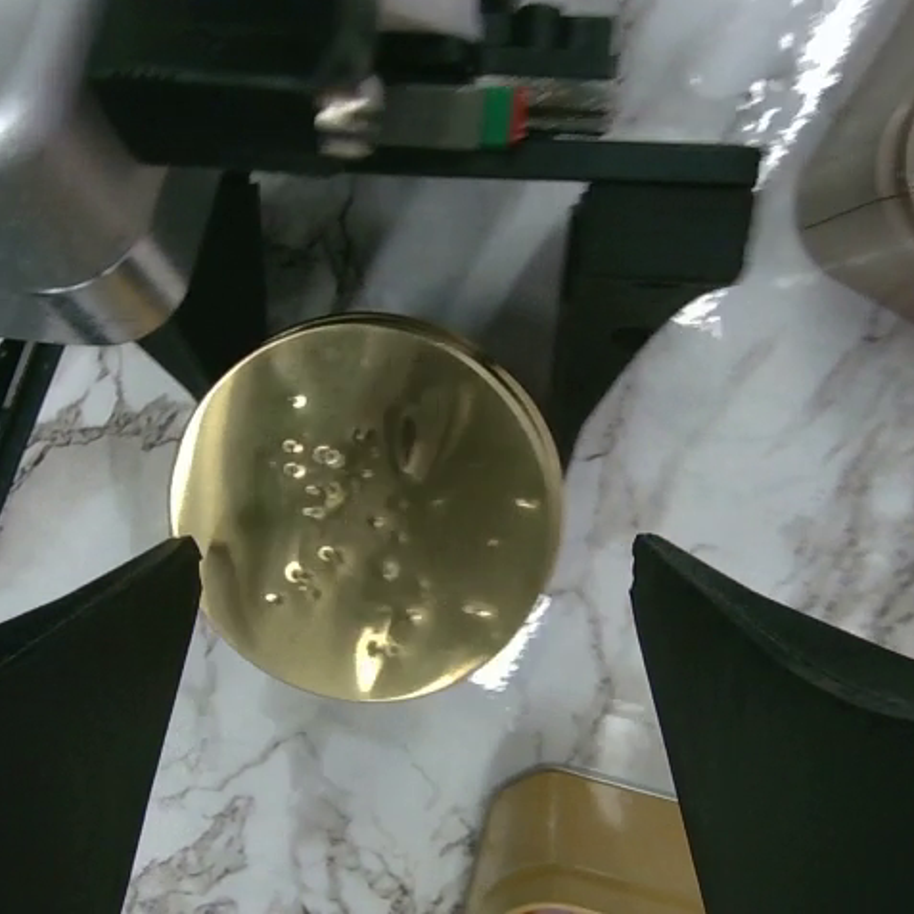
A gripper closing on the gold disc at [366, 497] needs an opening of about 79 millimeters.
